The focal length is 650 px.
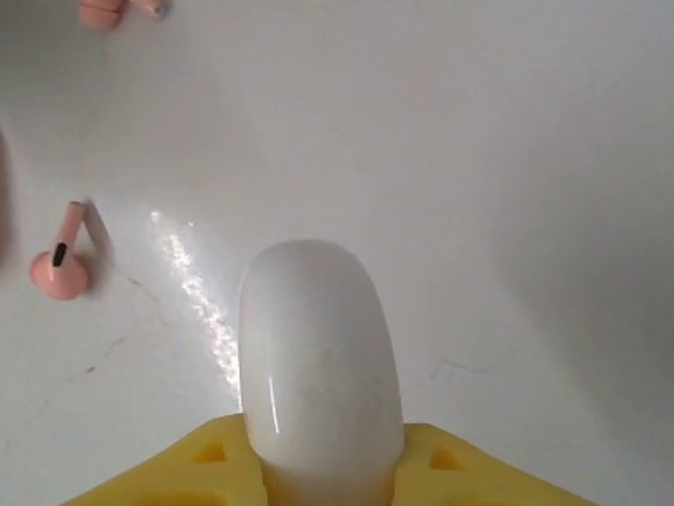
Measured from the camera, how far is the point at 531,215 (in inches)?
6.43

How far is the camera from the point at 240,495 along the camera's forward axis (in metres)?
0.072

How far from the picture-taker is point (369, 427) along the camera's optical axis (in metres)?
0.077

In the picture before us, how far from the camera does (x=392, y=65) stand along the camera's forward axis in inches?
7.01

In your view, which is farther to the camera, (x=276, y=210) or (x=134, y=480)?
(x=276, y=210)

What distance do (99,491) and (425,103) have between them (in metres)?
0.133

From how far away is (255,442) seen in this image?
0.080 m

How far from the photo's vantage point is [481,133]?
16.8 centimetres

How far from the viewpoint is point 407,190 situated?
0.576ft

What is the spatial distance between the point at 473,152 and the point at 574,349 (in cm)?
5.5

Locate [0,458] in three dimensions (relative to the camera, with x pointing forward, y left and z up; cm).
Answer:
(23.1, 12.1, -7.4)

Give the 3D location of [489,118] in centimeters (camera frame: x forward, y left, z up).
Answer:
(16.8, -4.0, 3.5)

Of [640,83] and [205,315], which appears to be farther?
[205,315]

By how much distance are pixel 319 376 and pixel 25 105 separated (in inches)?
7.96

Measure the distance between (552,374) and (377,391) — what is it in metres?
0.095

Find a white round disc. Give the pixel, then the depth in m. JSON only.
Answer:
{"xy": [316, 394], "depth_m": 0.077}

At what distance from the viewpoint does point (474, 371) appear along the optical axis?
168 mm

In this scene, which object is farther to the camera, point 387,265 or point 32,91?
point 32,91
